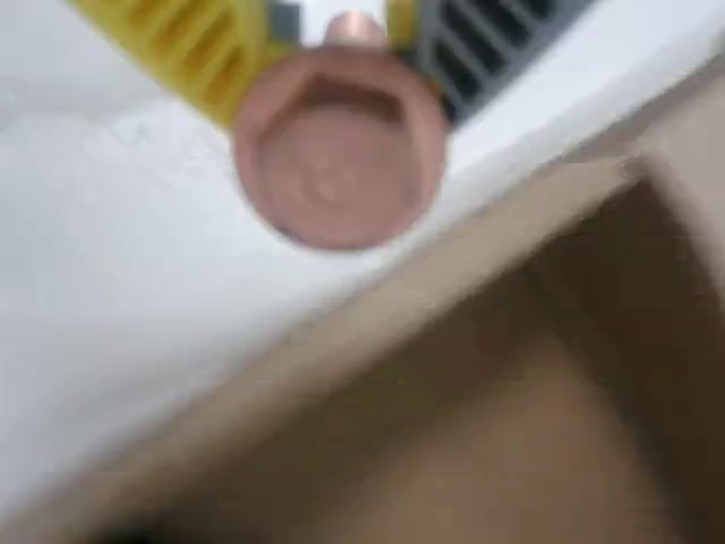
| held bolt pixel | (338, 159) |
